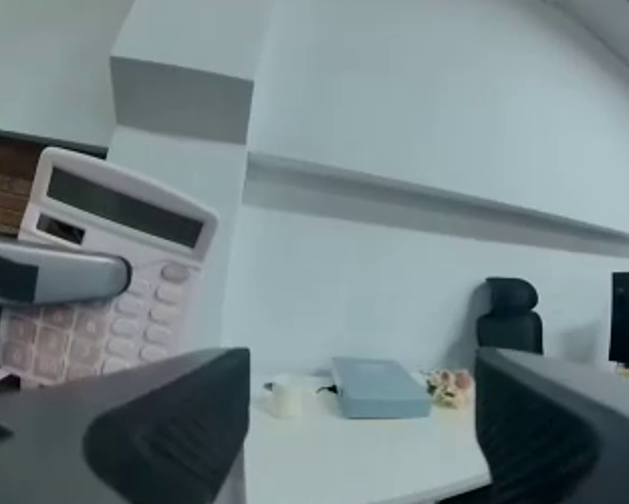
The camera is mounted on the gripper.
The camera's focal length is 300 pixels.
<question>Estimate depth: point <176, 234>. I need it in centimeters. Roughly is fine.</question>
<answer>17</answer>
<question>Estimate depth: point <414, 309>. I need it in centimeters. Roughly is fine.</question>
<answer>121</answer>
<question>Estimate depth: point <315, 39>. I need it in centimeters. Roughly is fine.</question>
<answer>93</answer>
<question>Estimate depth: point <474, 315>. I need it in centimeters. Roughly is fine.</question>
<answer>128</answer>
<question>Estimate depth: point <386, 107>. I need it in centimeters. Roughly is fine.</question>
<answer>100</answer>
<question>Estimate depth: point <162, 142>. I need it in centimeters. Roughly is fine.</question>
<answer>81</answer>
